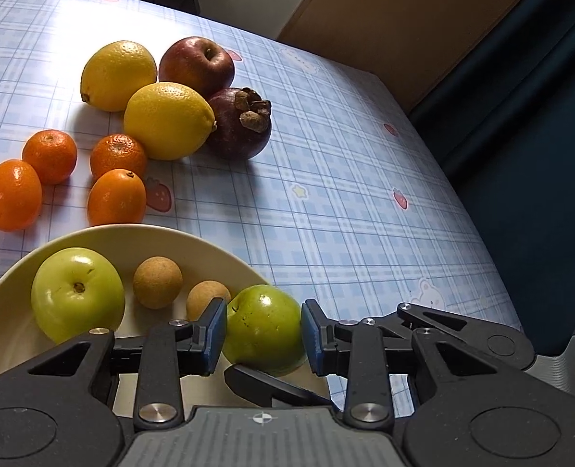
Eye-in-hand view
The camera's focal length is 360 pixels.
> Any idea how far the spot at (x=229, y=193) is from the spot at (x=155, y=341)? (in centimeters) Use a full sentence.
The distance separating the spot at (x=229, y=193) and the spot at (x=155, y=341) is roughly 19.7 centimeters.
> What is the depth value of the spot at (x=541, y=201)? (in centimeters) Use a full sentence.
The distance between the lens and the spot at (x=541, y=201) is 47.5 centimeters.
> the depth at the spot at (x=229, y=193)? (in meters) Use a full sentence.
The depth of the spot at (x=229, y=193) is 0.277 meters.
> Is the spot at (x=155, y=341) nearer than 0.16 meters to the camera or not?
Yes.
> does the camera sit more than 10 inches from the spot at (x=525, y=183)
Yes.
